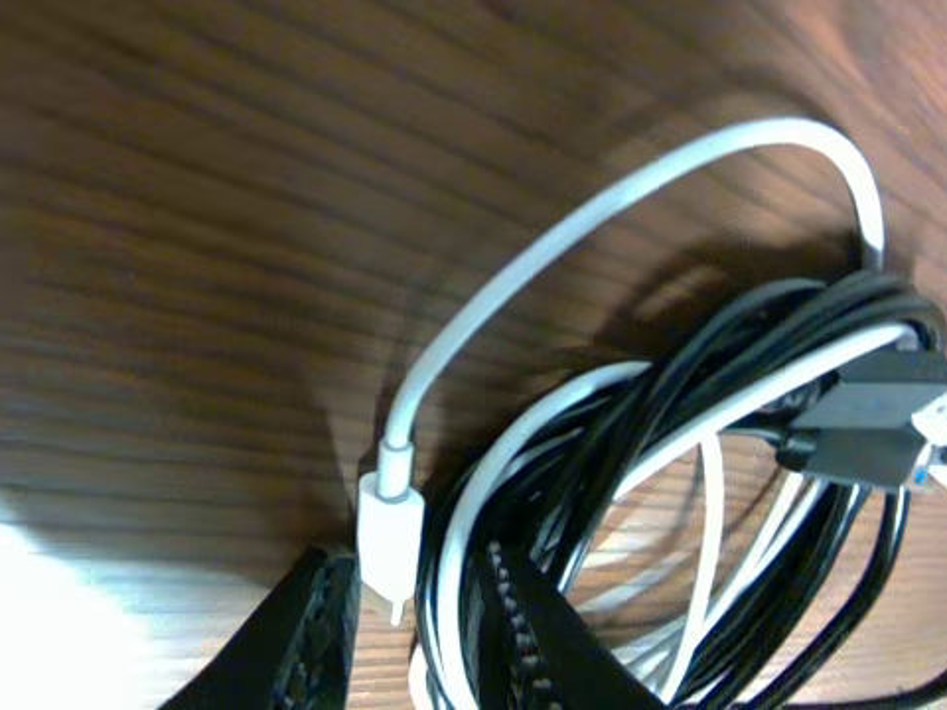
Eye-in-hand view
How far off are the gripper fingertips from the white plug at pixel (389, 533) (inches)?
I'd put it at 0.4in.
